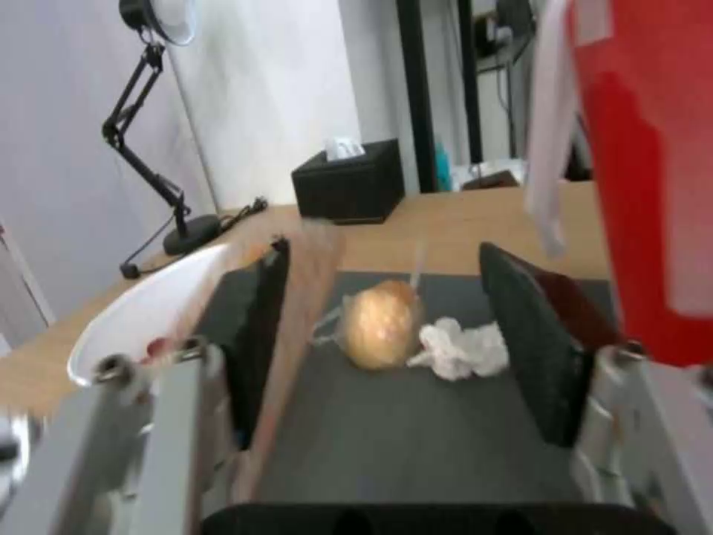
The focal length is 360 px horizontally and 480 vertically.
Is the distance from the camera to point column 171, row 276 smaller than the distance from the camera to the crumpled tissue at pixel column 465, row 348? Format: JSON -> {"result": false}
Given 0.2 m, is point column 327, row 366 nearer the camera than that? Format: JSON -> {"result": false}
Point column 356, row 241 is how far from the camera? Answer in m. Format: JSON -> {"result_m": 0.685}
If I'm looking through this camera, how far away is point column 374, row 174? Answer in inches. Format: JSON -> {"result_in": 27.7}
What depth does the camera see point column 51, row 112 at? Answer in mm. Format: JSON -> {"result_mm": 959}
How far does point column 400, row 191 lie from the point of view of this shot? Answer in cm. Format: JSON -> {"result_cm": 79.1}
